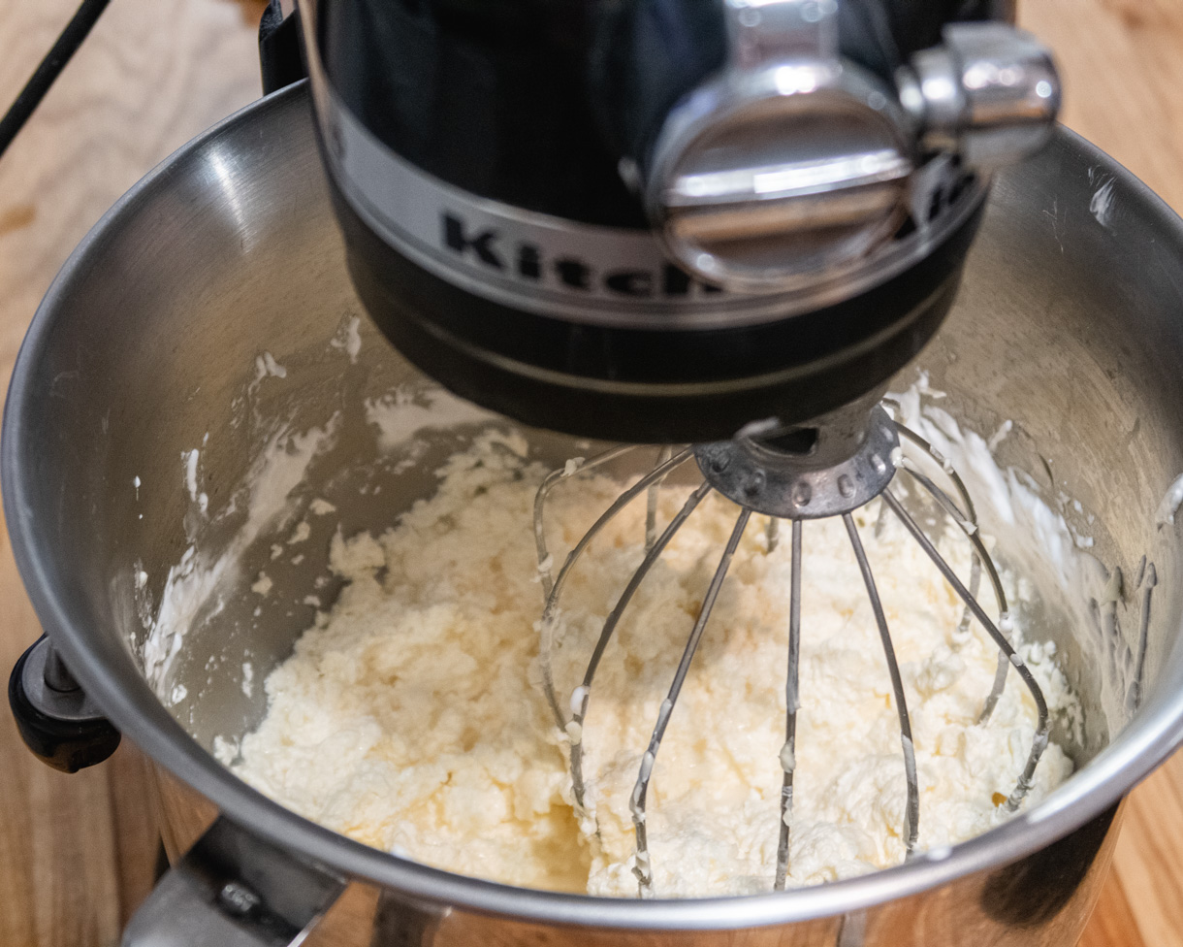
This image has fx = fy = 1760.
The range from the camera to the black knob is 37.7 cm.
